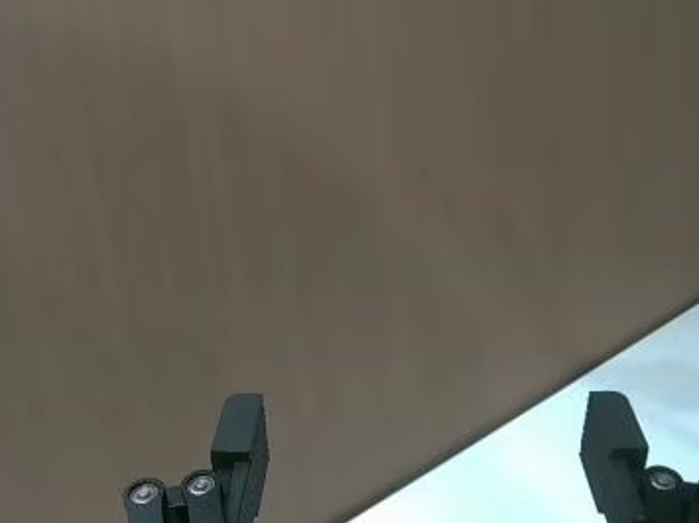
- farther from viewpoint the spot at pixel 235,417 vs the spot at pixel 117,305: The spot at pixel 117,305
- farther from camera (the spot at pixel 190,189 vs the spot at pixel 416,333): The spot at pixel 416,333
- the spot at pixel 331,158 depth from viewpoint: 17.1 inches
- point-to-point distance the spot at pixel 117,305–the spot at pixel 416,333: 8.0 inches
- spatial distance the spot at pixel 475,213 to the spot at pixel 235,417: 14.3 inches
- the spot at pixel 190,189 distance from the spot at pixel 331,158: 3.4 inches
- viewer distance to the spot at pixel 402,231: 18.8 inches
